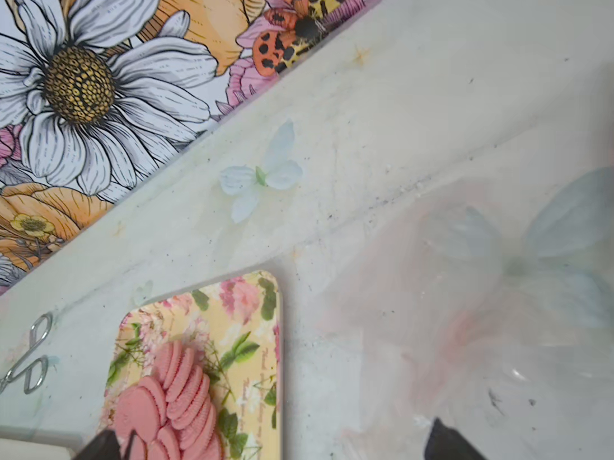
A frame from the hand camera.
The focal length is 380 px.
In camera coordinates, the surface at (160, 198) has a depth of 48.4 cm.
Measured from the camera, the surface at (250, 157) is 41.4 cm away.
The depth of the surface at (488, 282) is 23.5 cm.
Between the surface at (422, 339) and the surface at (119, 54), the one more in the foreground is the surface at (422, 339).
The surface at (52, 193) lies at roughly 55.7 cm from the camera.
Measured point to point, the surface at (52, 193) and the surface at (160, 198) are 21.6 cm apart.
